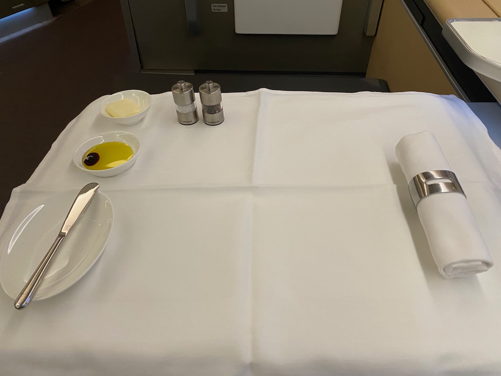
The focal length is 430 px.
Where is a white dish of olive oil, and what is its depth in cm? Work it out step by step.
Pixel: (108, 153)
Edges: (73, 162), (140, 145)
Size in pixels = √((140 − 73)² + (162 − 145)²) = 69 px
Real size ≈ 8.8 cm
Distance from the camera = focal length × real size ÷ size in pixels = 430 × 8.8 ÷ 69 = 54.8 cm
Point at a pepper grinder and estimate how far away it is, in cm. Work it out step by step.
Pixel: (211, 103)
Edges: (208, 81), (214, 125)
Size in pixels = √((214 − 208)² + (125 − 81)²) = 44 px
Real size ≈ 5.9 cm
Distance from the camera = focal length × real size ÷ size in pixels = 430 × 5.9 ÷ 44 = 57.7 cm
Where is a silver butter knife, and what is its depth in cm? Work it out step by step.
Pixel: (53, 250)
Edges: (18, 308), (93, 183)
Size in pixels = √((93 − 18)² + (308 − 183)²) = 146 px
Real size ≈ 14.8 cm
Distance from the camera = focal length × real size ÷ size in pixels = 430 × 14.8 ÷ 146 = 43.6 cm
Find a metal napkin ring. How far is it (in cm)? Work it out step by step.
Pixel: (433, 187)
Edges: (408, 189), (458, 180)
Size in pixels = √((458 − 408)² + (189 − 180)²) = 51 px
Real size ≈ 5.3 cm
Distance from the camera = focal length × real size ÷ size in pixels = 430 × 5.3 ÷ 51 = 44.7 cm
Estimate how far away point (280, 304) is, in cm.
40.9
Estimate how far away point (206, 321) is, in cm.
39.8
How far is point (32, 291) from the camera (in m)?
0.40
